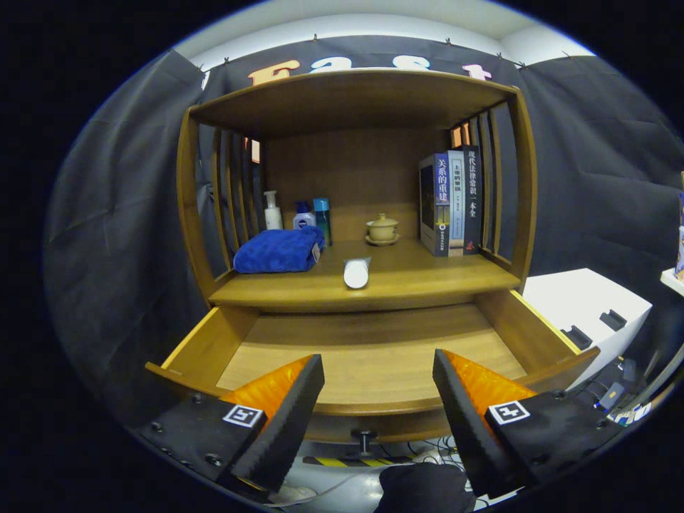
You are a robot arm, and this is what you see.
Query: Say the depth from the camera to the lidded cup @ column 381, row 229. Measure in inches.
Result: That's 22.9 in.
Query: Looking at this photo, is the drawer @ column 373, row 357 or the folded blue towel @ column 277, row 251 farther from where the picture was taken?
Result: The folded blue towel is further.
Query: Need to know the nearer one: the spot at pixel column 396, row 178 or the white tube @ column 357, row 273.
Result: The white tube @ column 357, row 273 is closer.
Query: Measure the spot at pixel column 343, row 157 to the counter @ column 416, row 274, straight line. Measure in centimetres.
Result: Approximately 45.4 cm.
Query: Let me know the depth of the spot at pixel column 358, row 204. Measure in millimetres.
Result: Close to 670 mm.
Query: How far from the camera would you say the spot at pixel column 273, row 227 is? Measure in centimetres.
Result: The camera is 65.5 cm from the spot at pixel column 273, row 227.
